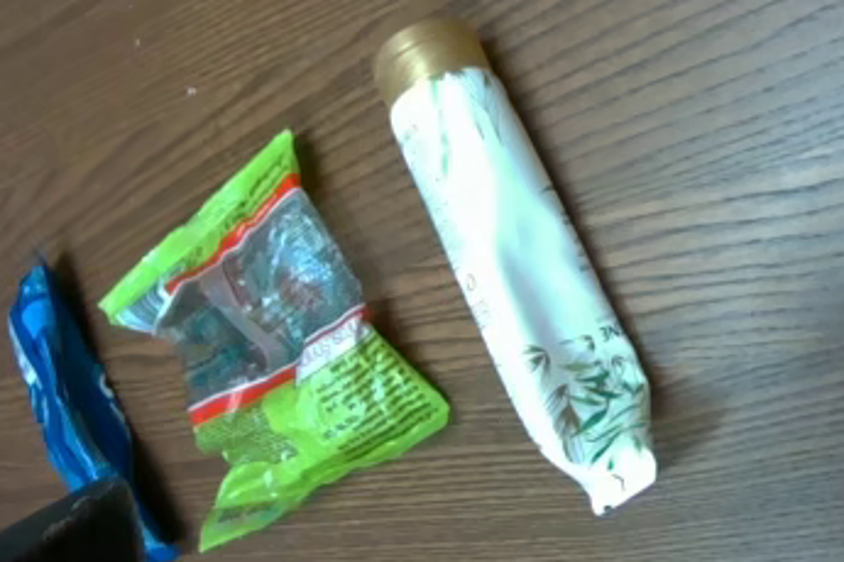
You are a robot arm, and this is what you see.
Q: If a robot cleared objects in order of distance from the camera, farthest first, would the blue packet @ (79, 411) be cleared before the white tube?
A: yes
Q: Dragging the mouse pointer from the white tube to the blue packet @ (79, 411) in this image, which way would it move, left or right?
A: left
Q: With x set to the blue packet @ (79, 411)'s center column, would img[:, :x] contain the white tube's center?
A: no
